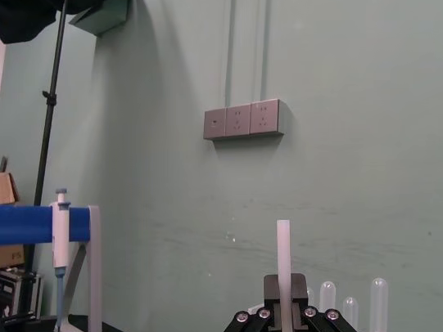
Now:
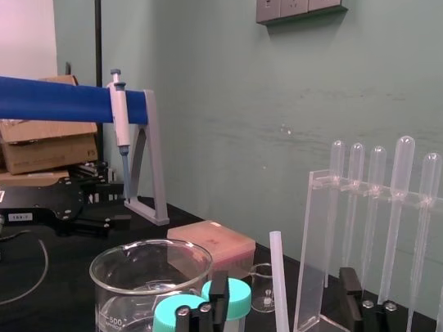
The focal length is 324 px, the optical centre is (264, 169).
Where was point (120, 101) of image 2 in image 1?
[63, 221]
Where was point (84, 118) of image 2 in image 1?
[20, 240]
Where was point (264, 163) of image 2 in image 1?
[209, 270]
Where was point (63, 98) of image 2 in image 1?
out of view
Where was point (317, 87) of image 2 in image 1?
[259, 199]
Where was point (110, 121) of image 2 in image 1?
[49, 241]
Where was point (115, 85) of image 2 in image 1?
[59, 205]
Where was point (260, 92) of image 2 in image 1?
[206, 200]
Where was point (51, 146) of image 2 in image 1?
out of view
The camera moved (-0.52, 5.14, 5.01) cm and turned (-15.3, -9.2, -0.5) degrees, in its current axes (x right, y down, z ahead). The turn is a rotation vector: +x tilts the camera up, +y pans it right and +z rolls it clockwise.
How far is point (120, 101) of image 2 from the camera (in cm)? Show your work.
Same point in image 1: (63, 221)
Lens distortion: small
Without the rotation = (63, 221) rotated by (15.3, 9.2, 0.5) degrees = (130, 132)
Shift in y = 132 - 101 = 31 px
Pixels from centre = 132 - 169 = -37 px
Depth = (focal length · move down - pixels from centre · move ahead) / shift = (324 · 5.14 - (-37) · 5.01) / 31 = (1665.36 - (-185.37)) / 31 = 1850.73 / 31 = 59.7 cm
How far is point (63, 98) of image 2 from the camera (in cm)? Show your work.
Same point in image 1: out of view, so can't triangulate
Depth by eye ≈ 54.6 cm
